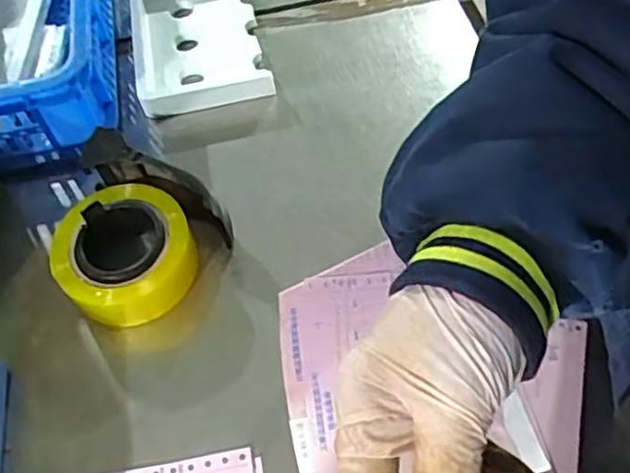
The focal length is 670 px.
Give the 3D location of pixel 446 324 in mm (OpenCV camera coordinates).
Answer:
(51, 34, 262)

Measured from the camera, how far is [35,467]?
0.504m

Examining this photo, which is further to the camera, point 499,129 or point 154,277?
point 154,277

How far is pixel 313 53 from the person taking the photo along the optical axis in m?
0.694

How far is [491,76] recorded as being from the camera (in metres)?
0.300

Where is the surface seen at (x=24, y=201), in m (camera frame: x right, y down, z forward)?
(-0.280, -0.034, 0.644)

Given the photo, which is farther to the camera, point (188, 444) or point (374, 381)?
point (188, 444)

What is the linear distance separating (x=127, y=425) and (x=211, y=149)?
259 millimetres

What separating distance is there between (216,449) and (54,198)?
11.59 inches

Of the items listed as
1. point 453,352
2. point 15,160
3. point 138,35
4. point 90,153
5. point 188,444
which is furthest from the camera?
point 138,35

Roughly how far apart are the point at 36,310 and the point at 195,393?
160 mm

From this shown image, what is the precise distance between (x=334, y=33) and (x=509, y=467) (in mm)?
535

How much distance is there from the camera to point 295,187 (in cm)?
61.4

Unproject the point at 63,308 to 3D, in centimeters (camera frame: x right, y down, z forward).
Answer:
(-20.7, 5.9, 55.4)

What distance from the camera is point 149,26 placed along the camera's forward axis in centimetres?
69.8

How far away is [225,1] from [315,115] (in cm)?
18.2

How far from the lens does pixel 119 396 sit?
0.514m

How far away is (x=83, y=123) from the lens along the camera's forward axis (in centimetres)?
61.7

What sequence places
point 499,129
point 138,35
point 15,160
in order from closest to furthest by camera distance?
1. point 499,129
2. point 15,160
3. point 138,35

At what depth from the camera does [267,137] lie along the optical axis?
64.1cm

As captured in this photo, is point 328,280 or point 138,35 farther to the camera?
point 138,35

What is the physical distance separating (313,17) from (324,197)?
235mm

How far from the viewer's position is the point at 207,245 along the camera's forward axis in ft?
1.990
